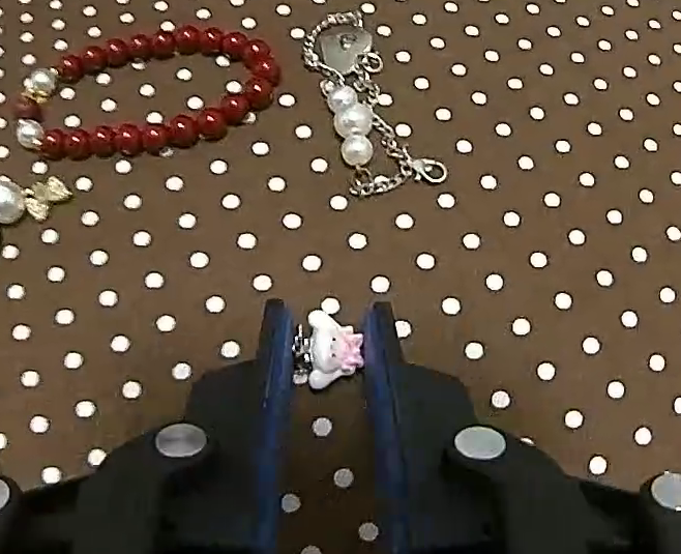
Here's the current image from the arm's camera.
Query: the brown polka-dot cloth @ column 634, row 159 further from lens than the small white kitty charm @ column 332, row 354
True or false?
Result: True.
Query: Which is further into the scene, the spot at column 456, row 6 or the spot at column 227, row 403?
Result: The spot at column 456, row 6.
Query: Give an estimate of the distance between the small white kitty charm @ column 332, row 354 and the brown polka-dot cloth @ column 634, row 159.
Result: Roughly 9.4 cm.
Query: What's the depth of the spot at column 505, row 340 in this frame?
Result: Roughly 13.6 cm.
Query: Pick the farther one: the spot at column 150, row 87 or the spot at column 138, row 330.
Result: The spot at column 150, row 87.
